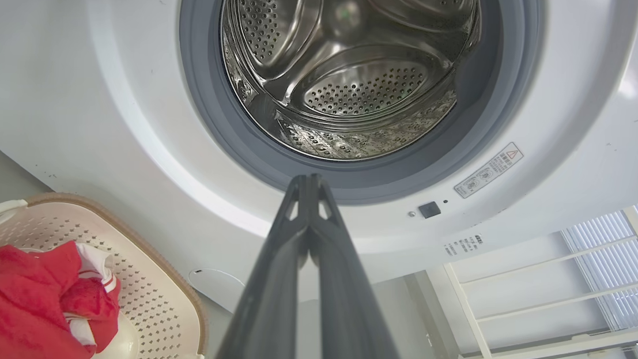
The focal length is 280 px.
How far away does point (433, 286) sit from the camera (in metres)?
1.746

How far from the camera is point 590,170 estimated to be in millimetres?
294

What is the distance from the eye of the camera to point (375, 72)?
645 mm

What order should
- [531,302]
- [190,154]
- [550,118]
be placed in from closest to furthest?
[550,118] < [190,154] < [531,302]

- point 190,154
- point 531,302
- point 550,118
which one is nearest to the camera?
point 550,118

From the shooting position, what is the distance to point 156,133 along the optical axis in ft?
1.126

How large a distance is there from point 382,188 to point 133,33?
1.065 ft

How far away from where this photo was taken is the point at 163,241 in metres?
0.457

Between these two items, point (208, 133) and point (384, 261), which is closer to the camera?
point (208, 133)

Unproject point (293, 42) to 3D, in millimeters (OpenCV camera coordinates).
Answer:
(-59, -308, 623)

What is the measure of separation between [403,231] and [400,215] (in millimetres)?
29

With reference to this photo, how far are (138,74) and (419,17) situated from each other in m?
0.520

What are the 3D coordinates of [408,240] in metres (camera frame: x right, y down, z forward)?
(0.124, 0.084, 0.400)

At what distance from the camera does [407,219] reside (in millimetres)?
391

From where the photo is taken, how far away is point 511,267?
1.673 metres

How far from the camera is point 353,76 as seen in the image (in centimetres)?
65.6

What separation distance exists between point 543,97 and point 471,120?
6.6 centimetres

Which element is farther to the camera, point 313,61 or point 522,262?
point 522,262

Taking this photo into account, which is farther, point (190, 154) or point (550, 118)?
point (190, 154)

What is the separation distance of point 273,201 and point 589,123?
1.178ft

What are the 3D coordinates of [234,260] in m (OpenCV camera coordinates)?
(-0.138, 0.131, 0.463)

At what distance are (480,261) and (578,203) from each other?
1.588 meters

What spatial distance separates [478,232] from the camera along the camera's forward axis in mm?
369
